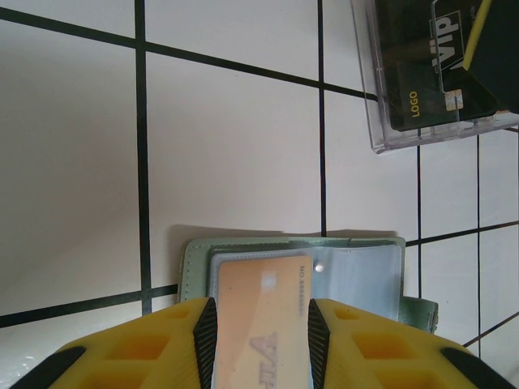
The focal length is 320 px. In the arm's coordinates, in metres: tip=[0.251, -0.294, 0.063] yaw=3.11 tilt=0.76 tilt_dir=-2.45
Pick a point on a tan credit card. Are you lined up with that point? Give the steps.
Tan credit card: pixel (263, 293)
Where the gripper would land if lowered straight down: (191, 278)
Error right in the picture ≈ 0.033 m
Error up in the picture ≈ -0.010 m
Picture right, in the arm's axes = (cos(yaw), sin(yaw)) = (cos(3.11), sin(3.11)) = (-1.000, 0.032)
Picture up, in the arm's axes = (-sin(yaw), cos(yaw)) = (-0.032, -1.000)
Move = error right × picture right + error up × picture up = 0.033 × (-1.000, 0.032) + (-0.010) × (-0.032, -1.000) = (-0.033, 0.011) m
Target = tip + move = (0.251, -0.294) + (-0.033, 0.011) = (0.218, -0.283) m
Distance to move = √((-0.033)² + 0.011²) = 0.035 m
Lined up (within 0.02 m)? 0.035 ≥ 0.02, so no
